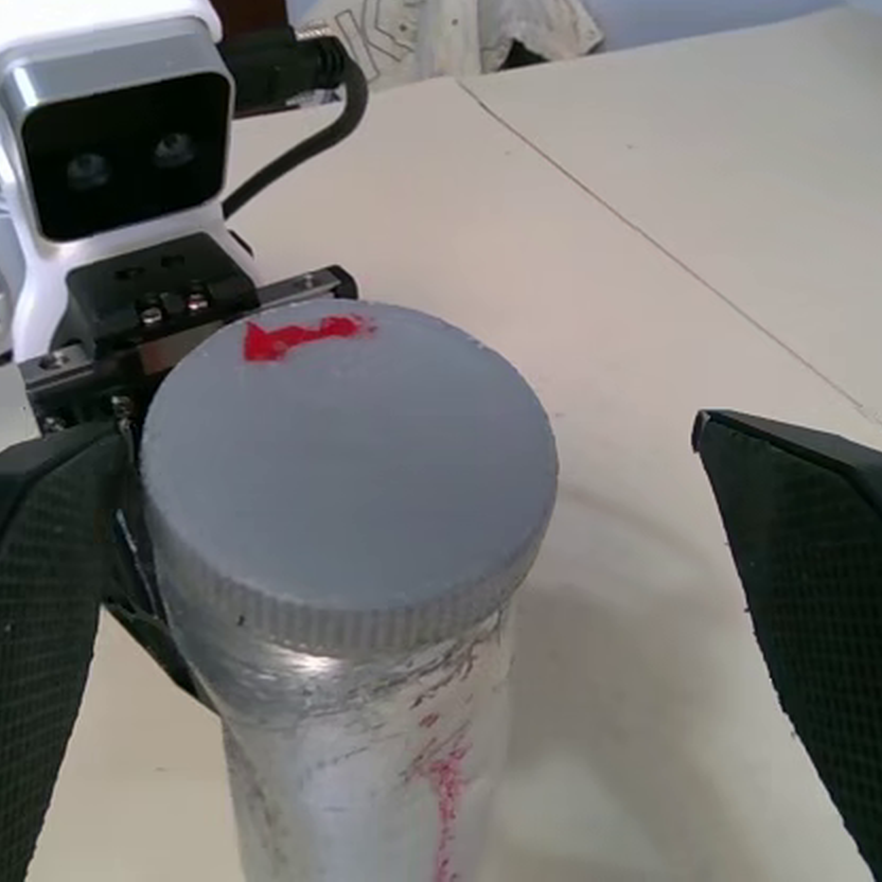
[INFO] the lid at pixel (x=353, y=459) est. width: 1.9 inches
